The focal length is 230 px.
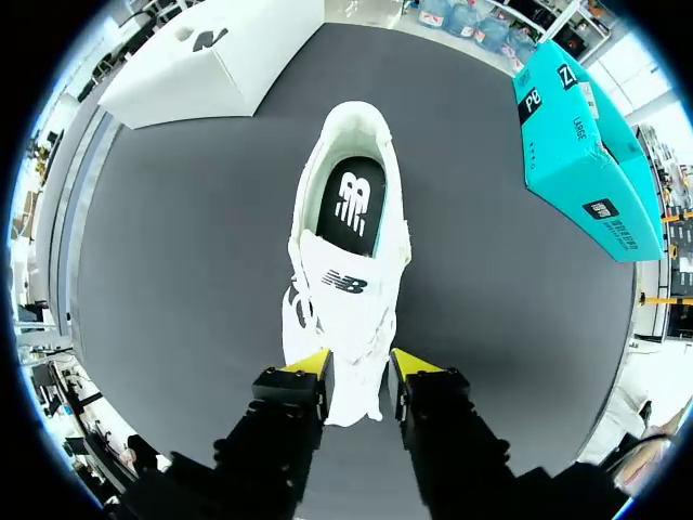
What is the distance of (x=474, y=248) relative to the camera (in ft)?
0.827

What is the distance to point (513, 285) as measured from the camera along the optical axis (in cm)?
25.4

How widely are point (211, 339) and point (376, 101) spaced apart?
38.1cm

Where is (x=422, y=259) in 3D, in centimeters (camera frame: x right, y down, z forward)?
(6.7, -0.8, 24.8)

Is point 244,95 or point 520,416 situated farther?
point 520,416

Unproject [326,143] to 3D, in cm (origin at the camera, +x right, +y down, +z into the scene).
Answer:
(-2.8, -9.6, 15.9)

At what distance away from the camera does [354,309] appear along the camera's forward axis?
0.159 m

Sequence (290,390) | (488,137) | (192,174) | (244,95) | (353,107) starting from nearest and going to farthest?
(290,390)
(353,107)
(244,95)
(192,174)
(488,137)

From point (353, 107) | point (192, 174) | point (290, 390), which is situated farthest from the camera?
point (192, 174)

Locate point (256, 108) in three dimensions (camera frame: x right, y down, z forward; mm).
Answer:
(-151, -223, 239)

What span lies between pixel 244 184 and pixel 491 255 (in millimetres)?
318

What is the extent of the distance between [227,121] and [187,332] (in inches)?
11.86

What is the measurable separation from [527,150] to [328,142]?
310mm

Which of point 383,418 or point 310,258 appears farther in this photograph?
point 383,418

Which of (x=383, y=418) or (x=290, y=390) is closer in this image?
(x=290, y=390)

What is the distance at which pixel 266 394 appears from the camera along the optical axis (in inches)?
2.97

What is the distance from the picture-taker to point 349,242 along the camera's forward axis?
20.4cm

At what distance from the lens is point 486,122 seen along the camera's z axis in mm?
263

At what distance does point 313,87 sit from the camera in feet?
0.815

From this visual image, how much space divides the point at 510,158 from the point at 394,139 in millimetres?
183

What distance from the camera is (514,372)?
24.9cm

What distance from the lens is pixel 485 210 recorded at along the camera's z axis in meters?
0.255

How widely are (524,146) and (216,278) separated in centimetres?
48.4
